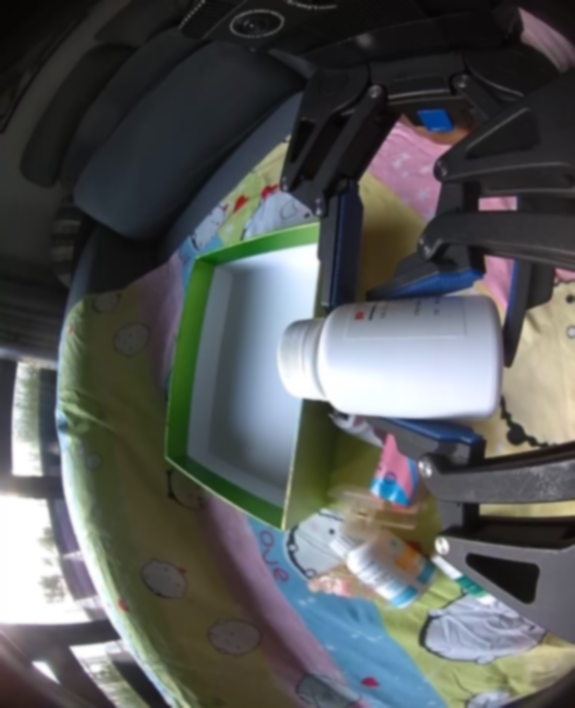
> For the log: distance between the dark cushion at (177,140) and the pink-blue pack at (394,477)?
approximately 800 mm
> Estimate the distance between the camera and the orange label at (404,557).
approximately 170 mm
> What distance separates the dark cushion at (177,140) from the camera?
approximately 477 mm
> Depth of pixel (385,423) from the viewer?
approximately 98 mm
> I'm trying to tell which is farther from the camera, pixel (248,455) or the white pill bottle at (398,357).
pixel (248,455)
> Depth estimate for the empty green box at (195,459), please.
approximately 324 mm
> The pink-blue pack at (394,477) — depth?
approximately 178 mm
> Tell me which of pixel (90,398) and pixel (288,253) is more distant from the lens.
pixel (90,398)
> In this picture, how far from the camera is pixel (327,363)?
approximately 94 mm
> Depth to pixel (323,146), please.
approximately 103 mm
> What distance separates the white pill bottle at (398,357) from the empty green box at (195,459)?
approximately 327 mm
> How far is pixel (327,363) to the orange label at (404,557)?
approximately 197 mm
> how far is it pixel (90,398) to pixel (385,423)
approximately 515 mm
